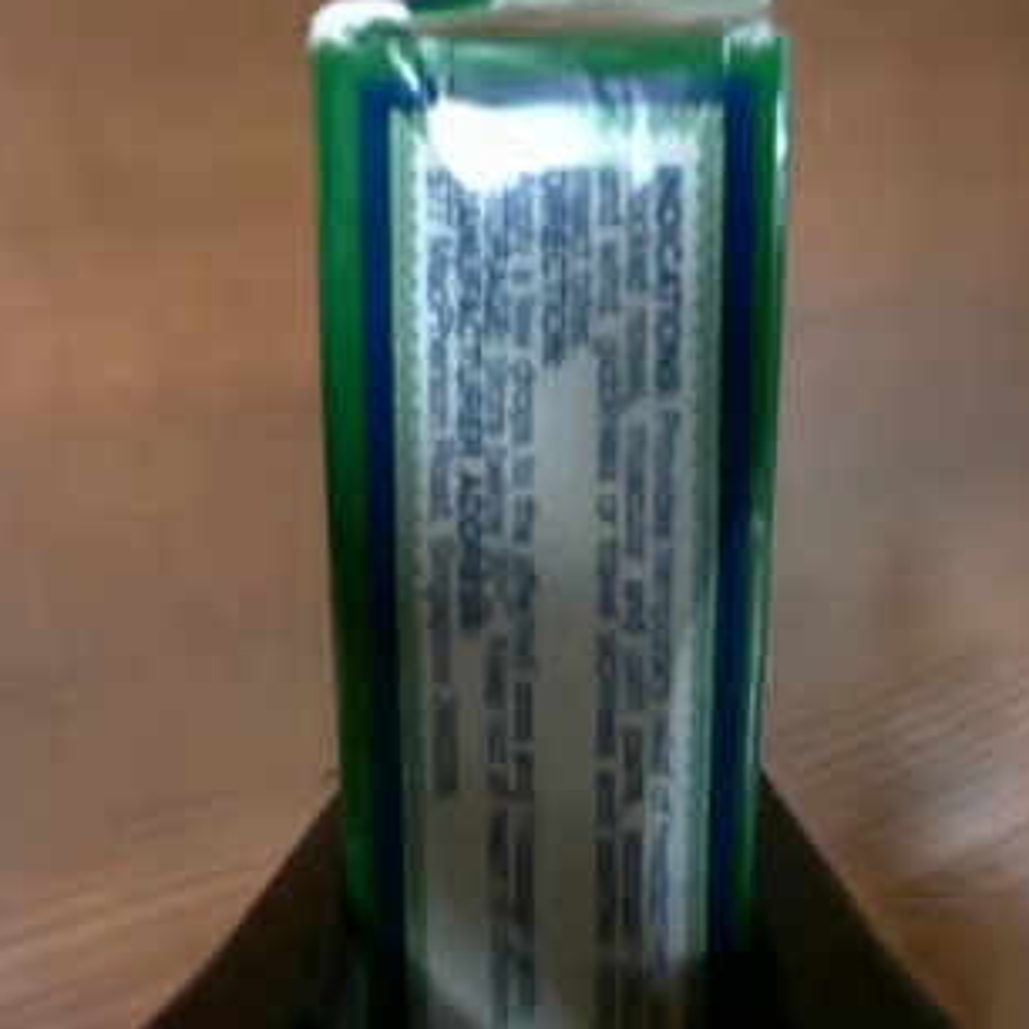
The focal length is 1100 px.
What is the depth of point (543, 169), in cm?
6.2
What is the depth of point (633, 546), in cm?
6.5
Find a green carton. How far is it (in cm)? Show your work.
Location: (546, 462)
Edges: (330, 511), (771, 501)
Size in pixels = √((771 − 330)² + (511 − 501)²) = 441 px
Actual size ≈ 2.7 cm
Distance = focal length × actual size / size in pixels = 1100 × 2.7 / 441 = 6.7 cm
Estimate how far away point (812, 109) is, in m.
0.433
